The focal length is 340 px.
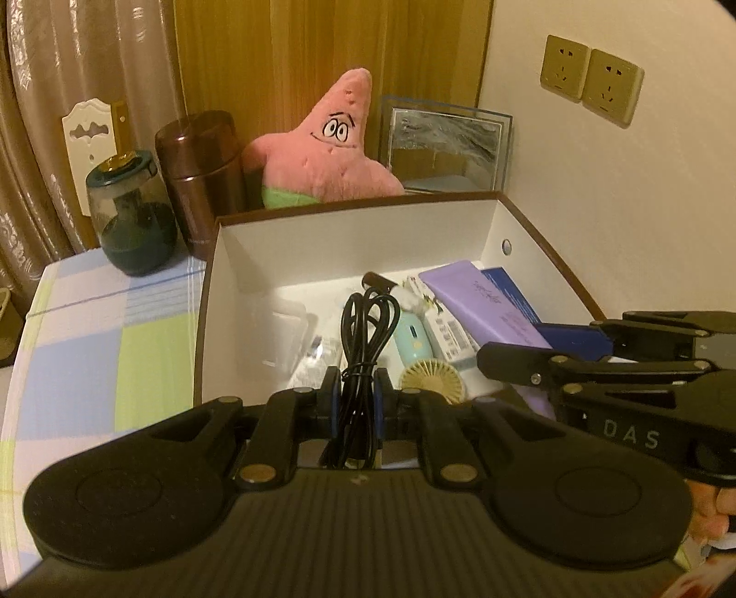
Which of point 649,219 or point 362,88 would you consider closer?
point 649,219

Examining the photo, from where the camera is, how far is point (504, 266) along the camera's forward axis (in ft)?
1.375

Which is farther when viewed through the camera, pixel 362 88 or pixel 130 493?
pixel 362 88

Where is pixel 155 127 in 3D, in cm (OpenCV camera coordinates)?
(-78.3, -63.0, 103.5)

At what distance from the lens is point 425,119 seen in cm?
50.1

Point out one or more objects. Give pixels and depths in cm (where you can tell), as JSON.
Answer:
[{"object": "bundled black cable", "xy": [363, 349]}, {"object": "mint fan", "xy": [421, 349], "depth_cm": 34.0}, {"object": "open brown box", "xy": [354, 239], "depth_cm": 40.4}]

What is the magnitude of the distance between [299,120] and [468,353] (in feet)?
1.337

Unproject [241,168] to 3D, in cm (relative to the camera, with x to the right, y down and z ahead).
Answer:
(-16.3, -17.0, 43.2)

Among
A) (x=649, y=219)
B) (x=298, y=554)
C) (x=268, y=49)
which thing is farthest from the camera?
(x=268, y=49)

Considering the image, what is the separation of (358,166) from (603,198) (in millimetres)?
353

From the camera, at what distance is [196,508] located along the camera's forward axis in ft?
0.152

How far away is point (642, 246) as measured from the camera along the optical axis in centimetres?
33.7

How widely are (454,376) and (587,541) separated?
0.286m

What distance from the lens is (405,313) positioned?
37.4cm

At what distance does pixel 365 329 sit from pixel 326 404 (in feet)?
0.205

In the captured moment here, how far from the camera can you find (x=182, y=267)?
0.456 meters

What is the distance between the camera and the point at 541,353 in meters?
0.135

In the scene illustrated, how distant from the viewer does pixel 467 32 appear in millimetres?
447
